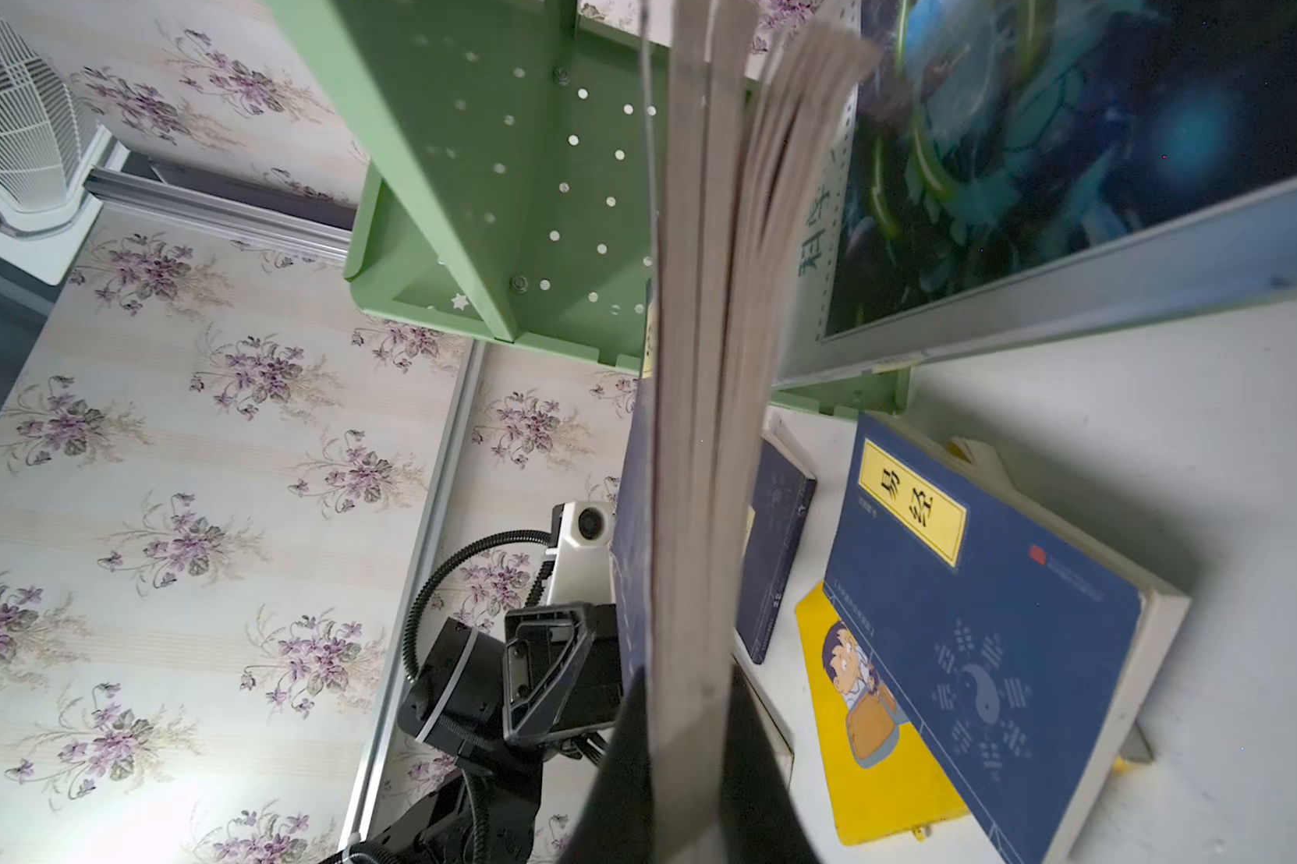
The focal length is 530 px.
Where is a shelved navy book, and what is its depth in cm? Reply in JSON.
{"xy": [1011, 624], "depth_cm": 22.6}
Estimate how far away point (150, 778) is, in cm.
63.3
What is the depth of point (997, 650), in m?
0.232
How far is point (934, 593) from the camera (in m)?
0.272
